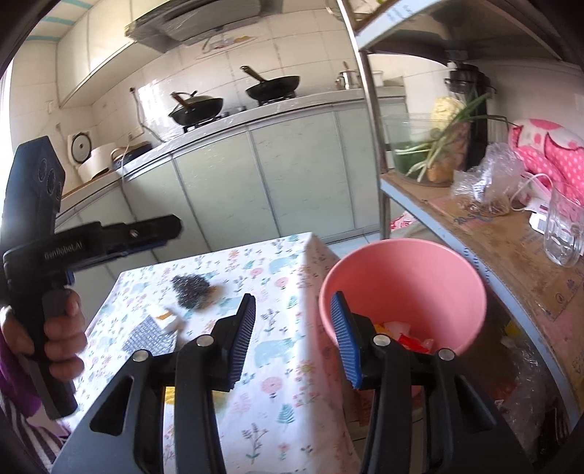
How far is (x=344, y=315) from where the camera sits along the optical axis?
97 mm

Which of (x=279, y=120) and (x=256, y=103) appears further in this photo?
(x=256, y=103)

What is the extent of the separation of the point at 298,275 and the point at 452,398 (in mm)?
296

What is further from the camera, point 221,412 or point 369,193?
point 369,193

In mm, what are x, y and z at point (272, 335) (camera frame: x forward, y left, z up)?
(262, 26, -118)

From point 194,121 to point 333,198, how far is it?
86.9 centimetres

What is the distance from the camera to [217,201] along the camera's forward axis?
1051 millimetres

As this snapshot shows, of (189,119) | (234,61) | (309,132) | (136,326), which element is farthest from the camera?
(234,61)

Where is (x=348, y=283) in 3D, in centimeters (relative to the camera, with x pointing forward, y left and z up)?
(32.9, -8.3, -6.5)

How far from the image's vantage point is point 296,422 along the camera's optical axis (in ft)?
0.51

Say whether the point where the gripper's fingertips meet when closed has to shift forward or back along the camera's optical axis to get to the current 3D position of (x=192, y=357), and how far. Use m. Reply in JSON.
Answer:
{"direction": "back", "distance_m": 0.065}

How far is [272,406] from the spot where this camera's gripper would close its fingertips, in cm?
13.9

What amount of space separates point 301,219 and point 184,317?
34.42 inches

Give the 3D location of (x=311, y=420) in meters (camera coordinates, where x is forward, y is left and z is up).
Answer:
(0.153, -0.016, -0.160)

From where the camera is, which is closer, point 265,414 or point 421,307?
point 265,414

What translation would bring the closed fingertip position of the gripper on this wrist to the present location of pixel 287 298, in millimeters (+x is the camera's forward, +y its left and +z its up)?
(180, 9, -45)

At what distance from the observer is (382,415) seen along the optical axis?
4.2 cm

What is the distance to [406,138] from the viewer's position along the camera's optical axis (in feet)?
1.34

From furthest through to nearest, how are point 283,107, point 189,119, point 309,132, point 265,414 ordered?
point 189,119 > point 309,132 > point 283,107 > point 265,414

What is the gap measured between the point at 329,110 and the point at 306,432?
3.447 feet

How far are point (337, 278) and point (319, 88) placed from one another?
1438 millimetres

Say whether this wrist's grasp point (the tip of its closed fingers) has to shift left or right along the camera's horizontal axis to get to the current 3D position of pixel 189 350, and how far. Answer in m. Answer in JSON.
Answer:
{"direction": "left", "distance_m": 0.038}

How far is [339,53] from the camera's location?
1.12 m

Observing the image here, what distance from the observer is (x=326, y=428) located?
147 mm

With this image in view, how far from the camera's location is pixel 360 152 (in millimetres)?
972

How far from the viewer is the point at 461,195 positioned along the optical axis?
0.29 metres

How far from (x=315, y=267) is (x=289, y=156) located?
0.74 meters
